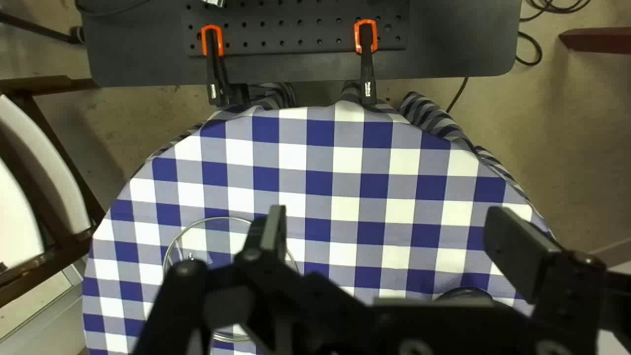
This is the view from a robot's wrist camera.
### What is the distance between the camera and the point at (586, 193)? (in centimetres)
127.8 cm.

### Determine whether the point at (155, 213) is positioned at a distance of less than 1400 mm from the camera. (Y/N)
Y.

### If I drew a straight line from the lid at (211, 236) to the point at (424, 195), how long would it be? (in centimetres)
36.5 cm.

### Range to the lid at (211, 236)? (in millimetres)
632 mm.

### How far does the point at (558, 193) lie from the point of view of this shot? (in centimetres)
129.1 cm.

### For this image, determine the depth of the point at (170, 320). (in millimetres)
88 mm.

